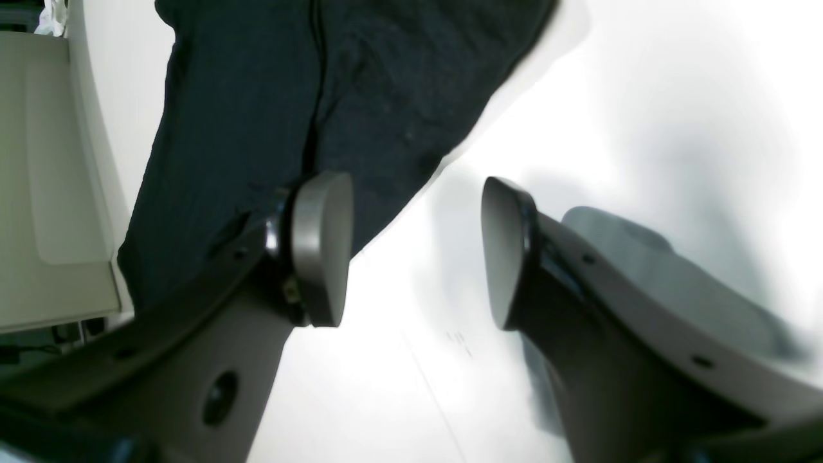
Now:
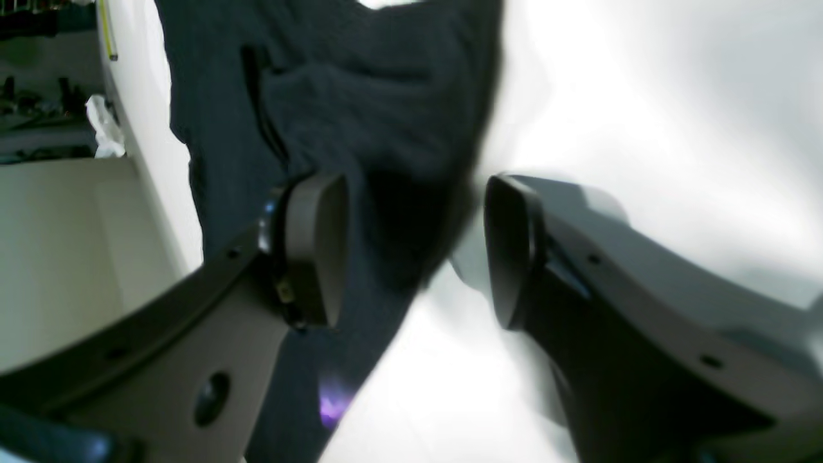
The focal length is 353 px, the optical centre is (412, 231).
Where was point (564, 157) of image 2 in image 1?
[597, 93]
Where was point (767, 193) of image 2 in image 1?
[708, 128]
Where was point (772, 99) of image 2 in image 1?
[724, 76]
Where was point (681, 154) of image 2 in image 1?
[670, 100]
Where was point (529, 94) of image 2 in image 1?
[585, 47]
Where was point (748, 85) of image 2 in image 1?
[715, 66]
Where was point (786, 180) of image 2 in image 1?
[719, 121]
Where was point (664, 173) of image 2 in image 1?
[656, 110]
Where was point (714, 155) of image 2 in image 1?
[687, 103]
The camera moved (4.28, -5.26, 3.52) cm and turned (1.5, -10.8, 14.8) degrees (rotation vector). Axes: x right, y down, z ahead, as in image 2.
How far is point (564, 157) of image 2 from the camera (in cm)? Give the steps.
Same point in image 1: (597, 93)
Lens distortion: small
Without the rotation = (597, 93) rotated by (-1.5, 10.8, -14.8) degrees = (641, 32)
Disparity in y = 32 - 157 = -125 px
Pixels from centre = 32 - 231 = -199 px
Depth = (focal length * move down - pixels from centre * move ahead) / disparity = (353 * (-5.26) - (-199) * 3.52) / (-125) = (-1856.78 - (-700.48)) / (-125) = -1156.3 / (-125) = 9.3 cm
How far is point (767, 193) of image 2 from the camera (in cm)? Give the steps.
Same point in image 1: (708, 128)
Lens distortion: small
Without the rotation = (708, 128) rotated by (-1.5, 10.8, -14.8) degrees = (793, 24)
Disparity in y = 24 - 193 = -169 px
Pixels from centre = 24 - 231 = -207 px
Depth = (focal length * move down - pixels from centre * move ahead) / disparity = (353 * (-5.26) - (-207) * 3.52) / (-169) = (-1856.78 - (-728.64)) / (-169) = -1128.14 / (-169) = 6.7 cm
